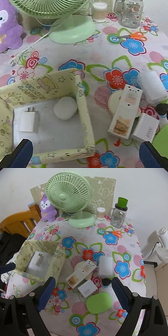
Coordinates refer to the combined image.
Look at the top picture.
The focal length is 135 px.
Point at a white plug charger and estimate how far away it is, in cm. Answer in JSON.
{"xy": [28, 121], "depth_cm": 28.0}
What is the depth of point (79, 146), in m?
0.273
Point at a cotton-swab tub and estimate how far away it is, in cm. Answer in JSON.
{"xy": [99, 11], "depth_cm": 41.7}
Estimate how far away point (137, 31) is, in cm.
42.7
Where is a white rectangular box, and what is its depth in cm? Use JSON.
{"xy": [152, 86], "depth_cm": 29.6}
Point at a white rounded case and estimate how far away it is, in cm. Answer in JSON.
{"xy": [65, 107], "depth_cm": 29.3}
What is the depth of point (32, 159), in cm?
18.1
